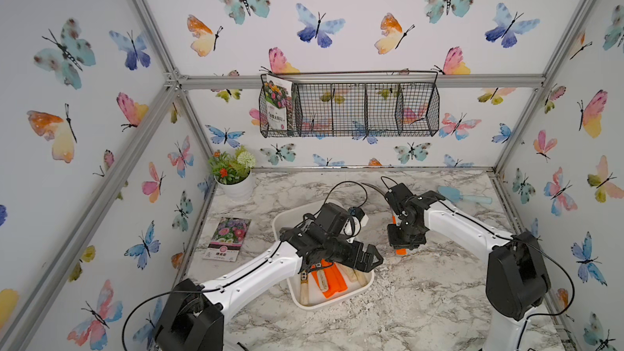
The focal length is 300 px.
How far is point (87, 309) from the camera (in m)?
0.657
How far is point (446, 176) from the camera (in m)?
1.213
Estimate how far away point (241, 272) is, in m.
0.494
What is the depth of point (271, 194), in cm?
115.9
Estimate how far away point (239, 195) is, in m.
1.107
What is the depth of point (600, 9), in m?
0.773
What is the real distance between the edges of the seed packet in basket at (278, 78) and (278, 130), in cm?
15.9
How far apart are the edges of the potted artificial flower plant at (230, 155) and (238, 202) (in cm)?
18.8
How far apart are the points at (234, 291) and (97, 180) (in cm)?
48.0
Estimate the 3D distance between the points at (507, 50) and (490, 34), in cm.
7.8
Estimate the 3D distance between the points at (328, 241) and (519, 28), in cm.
82.0
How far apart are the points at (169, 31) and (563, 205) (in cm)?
128.1
